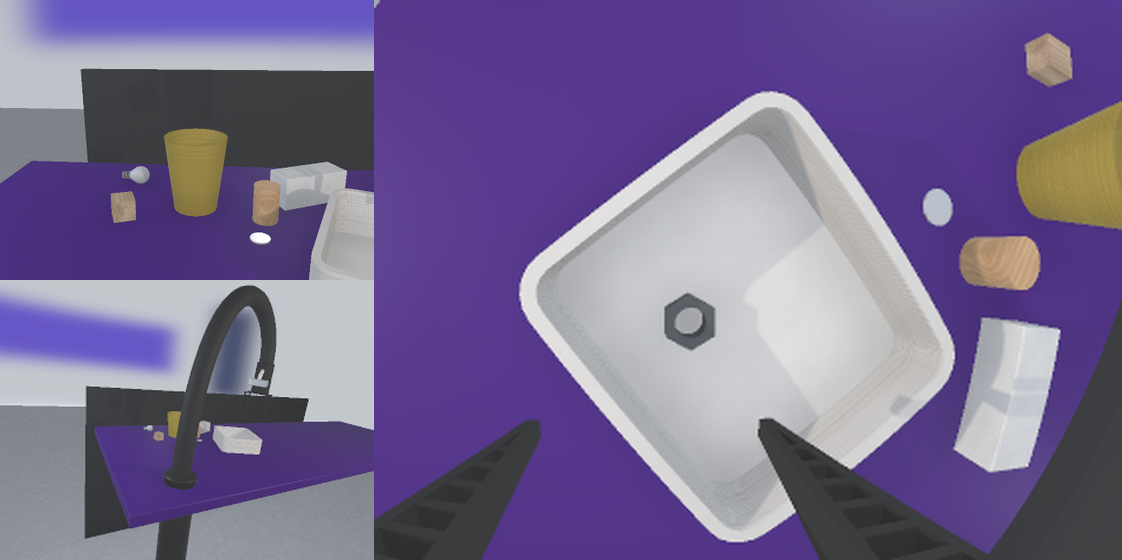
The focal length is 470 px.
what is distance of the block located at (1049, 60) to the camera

Approximately 11.2 in.

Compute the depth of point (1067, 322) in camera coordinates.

Approximately 13.1 in.

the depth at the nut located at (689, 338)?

Approximately 9.5 in.

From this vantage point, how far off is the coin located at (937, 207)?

Approximately 11.4 in.

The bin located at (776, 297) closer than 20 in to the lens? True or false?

True.

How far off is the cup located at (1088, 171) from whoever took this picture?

Approximately 9.2 in.

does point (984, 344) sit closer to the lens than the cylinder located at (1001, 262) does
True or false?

False.

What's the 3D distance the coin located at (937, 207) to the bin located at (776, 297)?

Approximately 4.9 in.

